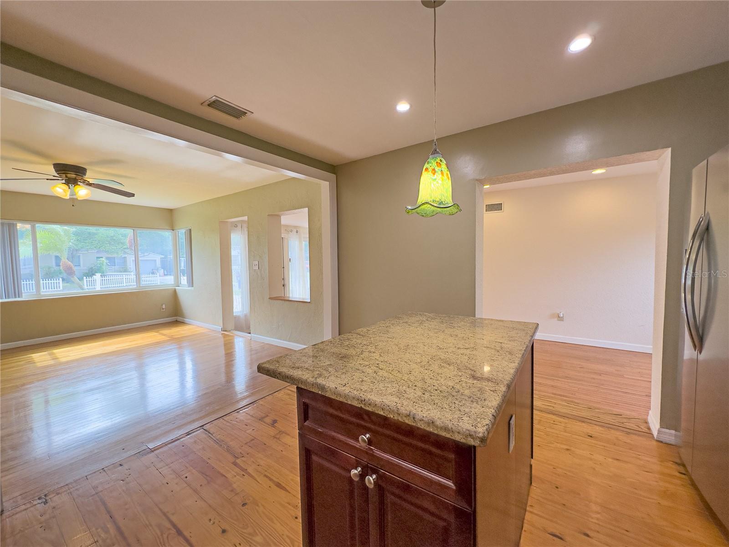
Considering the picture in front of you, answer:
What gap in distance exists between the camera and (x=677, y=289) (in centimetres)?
205

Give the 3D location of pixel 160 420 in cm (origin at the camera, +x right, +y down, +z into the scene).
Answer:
(-185, 133, 257)

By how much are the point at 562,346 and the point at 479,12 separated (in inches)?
177

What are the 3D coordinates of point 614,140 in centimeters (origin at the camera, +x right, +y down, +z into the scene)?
(193, -103, 219)

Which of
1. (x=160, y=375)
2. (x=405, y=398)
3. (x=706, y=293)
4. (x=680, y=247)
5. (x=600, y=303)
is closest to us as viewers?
(x=405, y=398)

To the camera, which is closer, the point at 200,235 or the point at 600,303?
the point at 600,303

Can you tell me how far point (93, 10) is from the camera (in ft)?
4.60

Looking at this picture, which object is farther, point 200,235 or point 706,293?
point 200,235

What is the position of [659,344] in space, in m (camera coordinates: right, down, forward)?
(2.24, 0.54, 2.16)

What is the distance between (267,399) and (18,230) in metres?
5.71

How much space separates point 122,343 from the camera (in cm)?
505

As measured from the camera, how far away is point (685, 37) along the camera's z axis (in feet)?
5.33

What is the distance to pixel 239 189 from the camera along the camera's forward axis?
16.5 feet

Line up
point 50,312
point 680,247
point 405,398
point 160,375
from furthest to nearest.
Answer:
point 50,312, point 160,375, point 680,247, point 405,398

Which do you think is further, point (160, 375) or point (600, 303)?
point (600, 303)

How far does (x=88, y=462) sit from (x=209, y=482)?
3.30ft

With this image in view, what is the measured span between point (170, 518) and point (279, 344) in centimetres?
321

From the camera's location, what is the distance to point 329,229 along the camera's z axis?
3766mm

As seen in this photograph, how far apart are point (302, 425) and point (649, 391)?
11.7 feet

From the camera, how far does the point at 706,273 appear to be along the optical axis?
1601 mm

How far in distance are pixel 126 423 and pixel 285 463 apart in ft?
5.43

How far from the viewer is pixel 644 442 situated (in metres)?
2.13

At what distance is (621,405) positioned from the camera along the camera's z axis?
8.61ft
